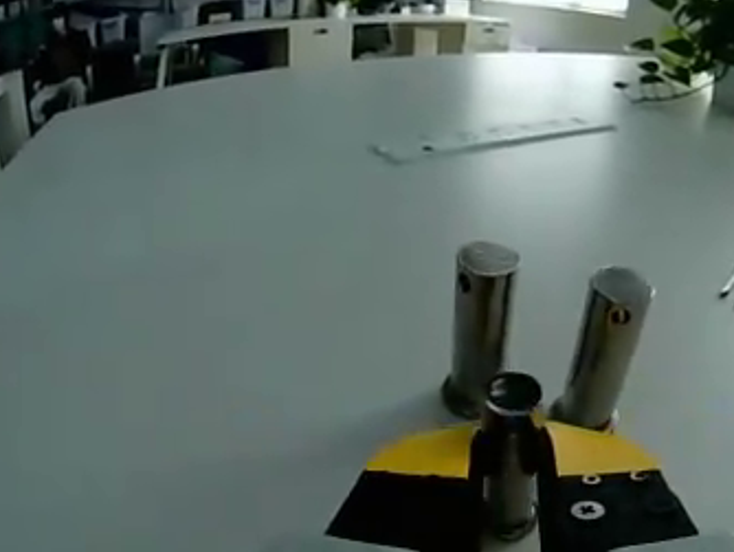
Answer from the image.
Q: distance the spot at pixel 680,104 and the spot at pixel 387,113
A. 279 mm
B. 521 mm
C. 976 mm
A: B
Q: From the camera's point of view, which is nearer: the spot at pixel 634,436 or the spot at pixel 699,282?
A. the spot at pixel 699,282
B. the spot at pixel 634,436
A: B
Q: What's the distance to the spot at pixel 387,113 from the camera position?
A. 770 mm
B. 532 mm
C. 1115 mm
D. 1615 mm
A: B
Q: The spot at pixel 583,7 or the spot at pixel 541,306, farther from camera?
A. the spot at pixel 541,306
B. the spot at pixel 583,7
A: B
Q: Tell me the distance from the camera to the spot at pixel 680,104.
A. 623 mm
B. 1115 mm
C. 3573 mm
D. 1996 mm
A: A
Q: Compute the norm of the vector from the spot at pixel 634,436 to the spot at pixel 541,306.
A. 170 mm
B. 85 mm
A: B
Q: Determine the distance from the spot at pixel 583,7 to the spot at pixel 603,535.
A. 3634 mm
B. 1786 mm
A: A
